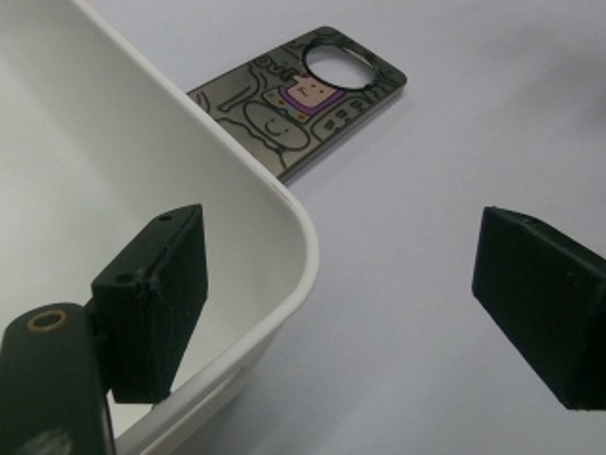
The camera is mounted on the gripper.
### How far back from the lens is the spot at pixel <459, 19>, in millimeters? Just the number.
380

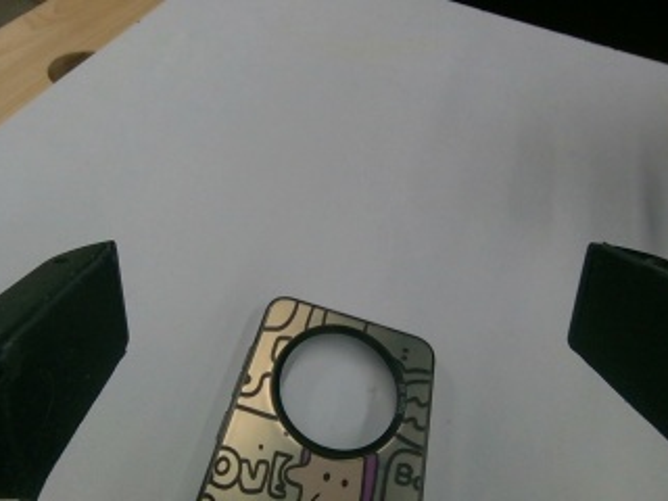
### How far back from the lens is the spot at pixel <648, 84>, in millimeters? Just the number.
409

